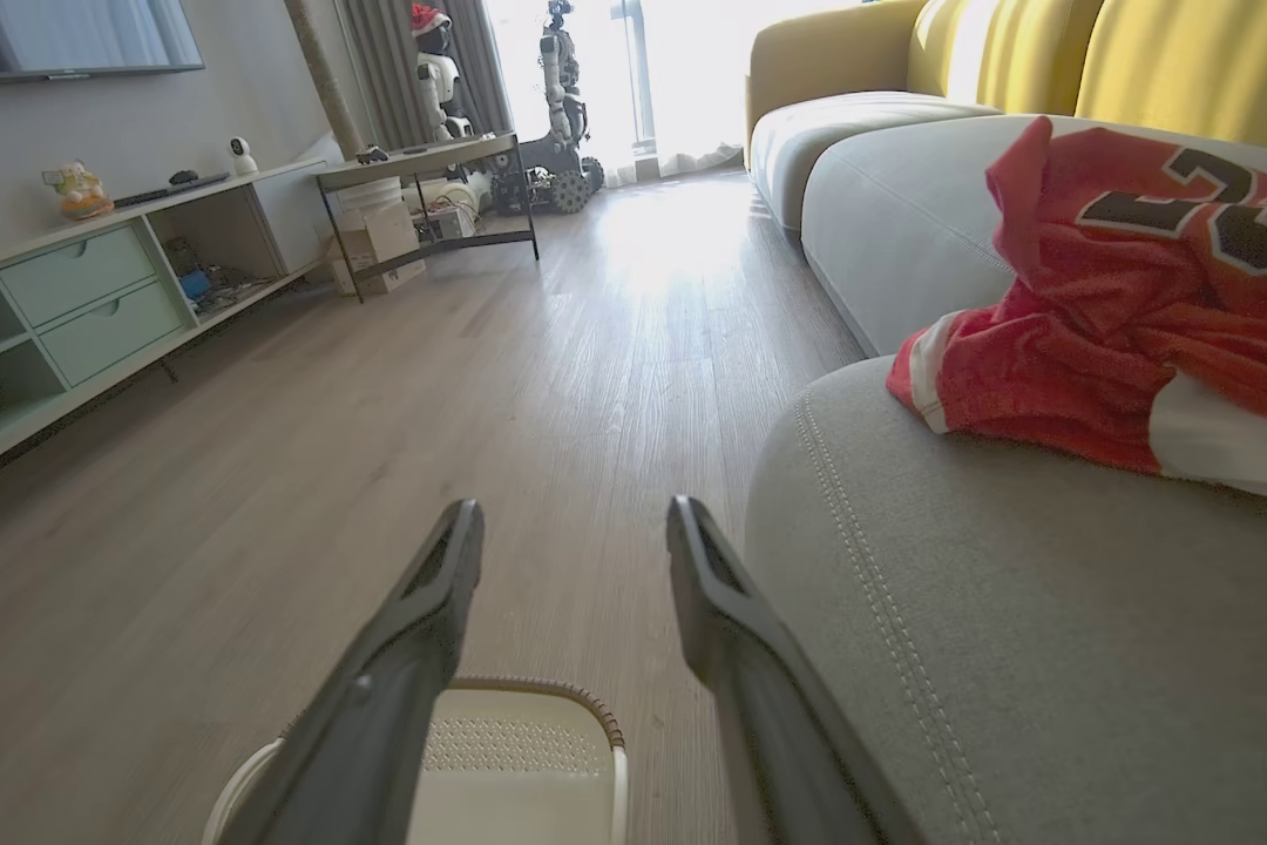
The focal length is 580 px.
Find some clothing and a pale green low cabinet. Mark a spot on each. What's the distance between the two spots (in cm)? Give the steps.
Clothing: pixel (1111, 317), depth ≈ 24.1 cm
Pale green low cabinet: pixel (51, 308), depth ≈ 139.7 cm
Offset in the image plane ≈ 151.2 cm
Depth offset = 139.7 - 24.1 = 115.6 cm
Total distance = sqrt(offset in the image plane^2 + depth offset^2) = sqrt(151.2^2 + 115.6^2) = 190.3 cm
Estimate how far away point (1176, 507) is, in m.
0.254
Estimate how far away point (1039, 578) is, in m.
0.255
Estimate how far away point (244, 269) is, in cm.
222.8
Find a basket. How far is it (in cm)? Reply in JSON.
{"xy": [523, 742], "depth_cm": 48.6}
